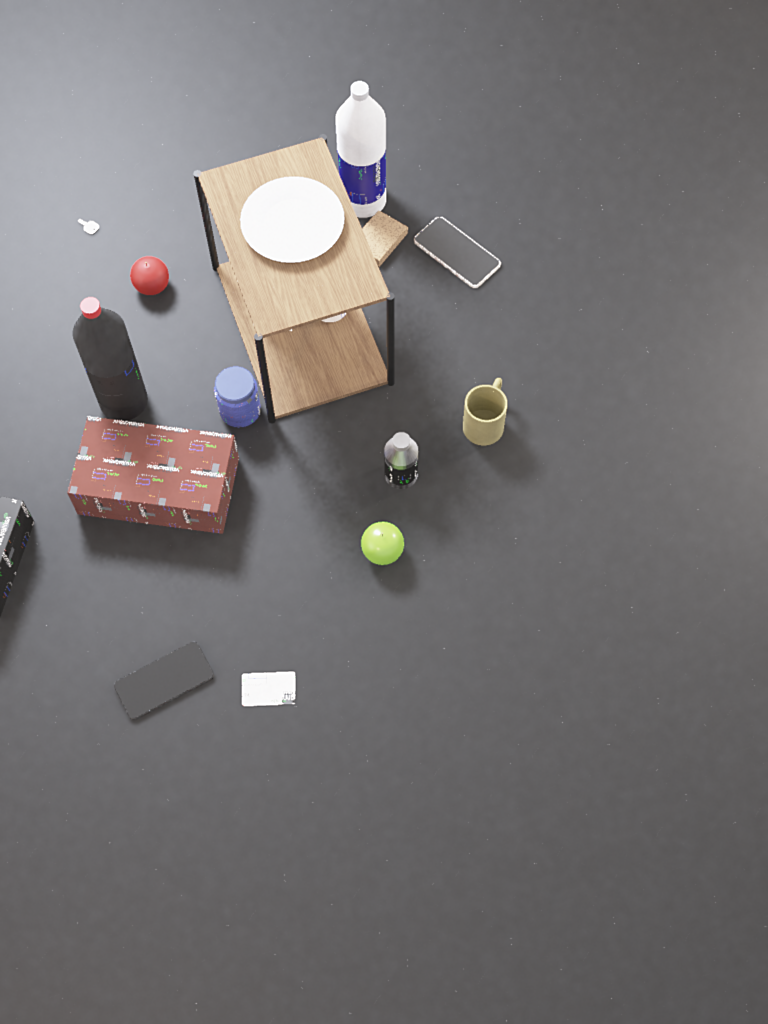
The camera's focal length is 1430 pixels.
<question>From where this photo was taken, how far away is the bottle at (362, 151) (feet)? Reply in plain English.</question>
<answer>The distance from the camera to the bottle at (362, 151) comes out to 8.4ft.</answer>
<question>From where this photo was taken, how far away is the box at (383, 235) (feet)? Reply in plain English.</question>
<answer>The distance from the camera to the box at (383, 235) comes out to 8.9ft.</answer>
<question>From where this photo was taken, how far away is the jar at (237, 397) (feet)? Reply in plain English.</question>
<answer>The distance from the camera to the jar at (237, 397) comes out to 8.1ft.</answer>
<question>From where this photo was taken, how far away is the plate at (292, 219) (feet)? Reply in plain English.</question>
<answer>The distance from the camera to the plate at (292, 219) comes out to 7.8ft.</answer>
